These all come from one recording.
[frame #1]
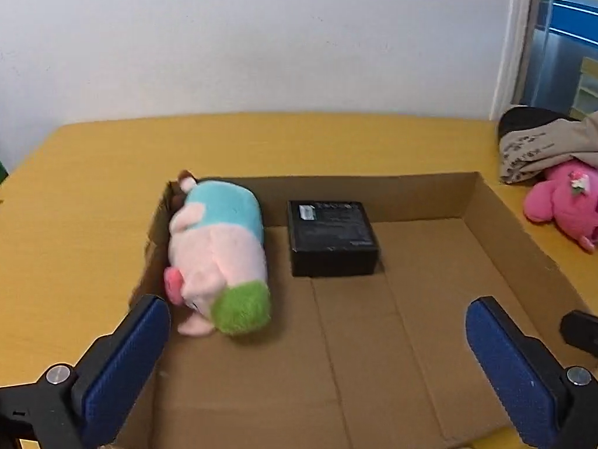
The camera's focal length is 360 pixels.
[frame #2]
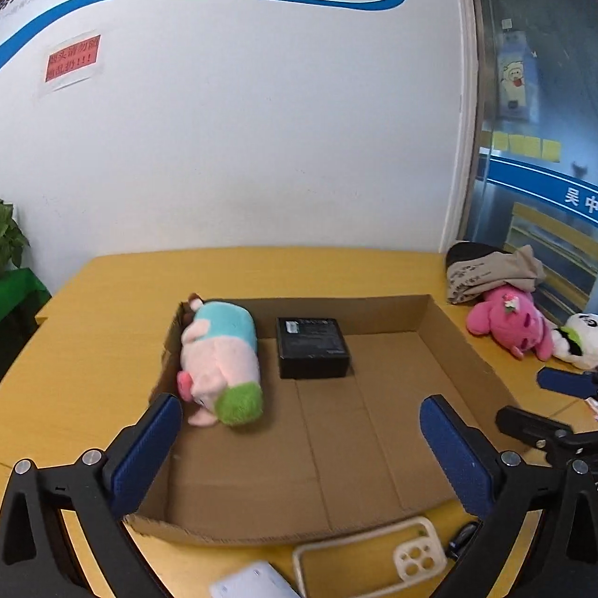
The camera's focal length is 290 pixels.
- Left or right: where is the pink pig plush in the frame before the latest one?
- right
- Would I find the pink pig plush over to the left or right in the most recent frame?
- right
